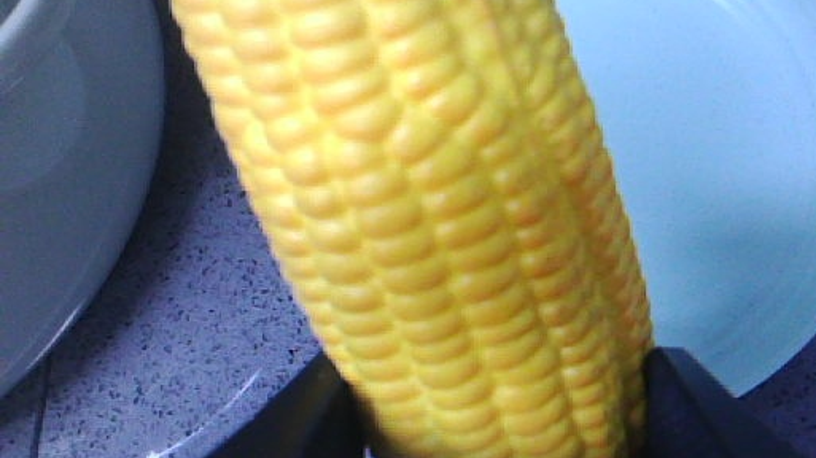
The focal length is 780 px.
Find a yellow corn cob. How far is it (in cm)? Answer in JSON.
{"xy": [376, 42], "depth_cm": 8.0}
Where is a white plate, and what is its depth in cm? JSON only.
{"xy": [722, 53], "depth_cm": 26.8}
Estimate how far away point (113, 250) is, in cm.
25.3
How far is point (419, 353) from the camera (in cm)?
9.5
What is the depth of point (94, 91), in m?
0.246
